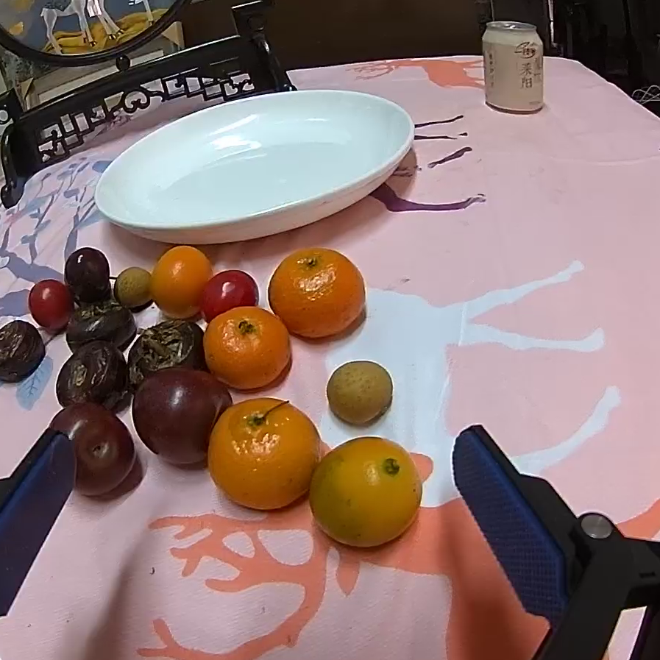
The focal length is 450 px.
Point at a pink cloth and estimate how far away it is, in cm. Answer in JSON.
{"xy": [574, 282], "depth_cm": 19.6}
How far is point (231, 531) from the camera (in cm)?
14.8
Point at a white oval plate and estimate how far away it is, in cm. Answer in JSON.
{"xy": [255, 166], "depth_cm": 37.1}
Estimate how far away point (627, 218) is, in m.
0.219
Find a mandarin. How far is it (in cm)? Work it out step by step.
Pixel: (316, 289)
Endpoints: (288, 255), (346, 328)
Apparent span = √((346 − 288)² + (328 − 255)²) = 93 px
Actual span ≈ 4.4 cm
Depth = focal length × actual span ÷ apparent span = 450 × 4.4 ÷ 93 = 21.3 cm
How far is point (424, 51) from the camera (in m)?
1.007
